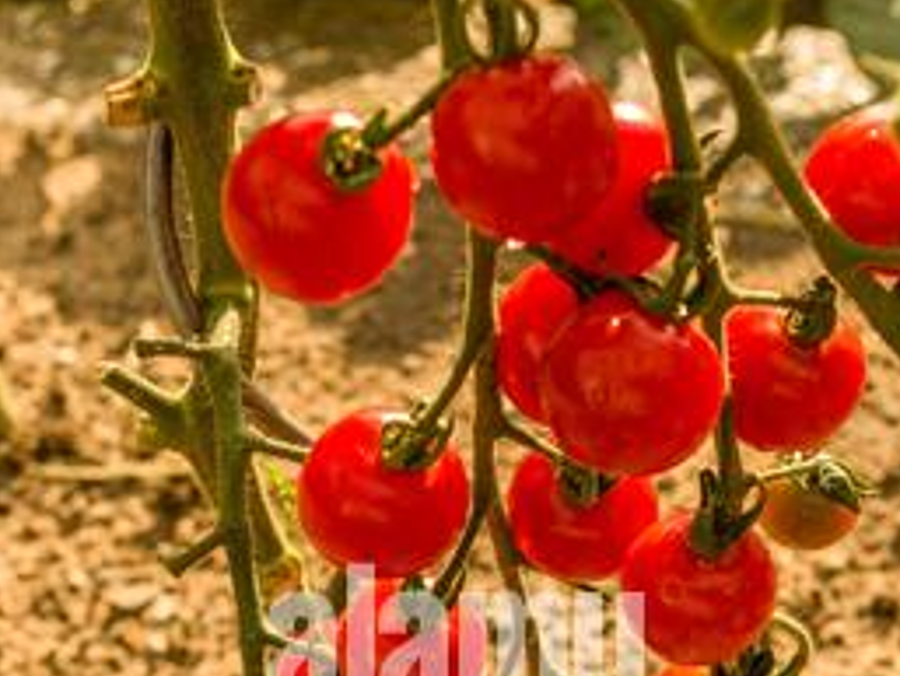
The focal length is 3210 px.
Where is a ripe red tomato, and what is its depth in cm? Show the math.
Pixel: (316, 211)
Edge pixels: (232, 162), (397, 257)
Span in pixels = sqrt((397 - 232)^2 + (257 - 162)^2) = 190 px
Actual span: about 2.8 cm
Depth = focal length * actual span / span in pixels = 3210 * 2.8 / 190 = 47.3 cm
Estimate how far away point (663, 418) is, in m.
0.47
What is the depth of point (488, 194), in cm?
45.2
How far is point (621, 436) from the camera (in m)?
0.47
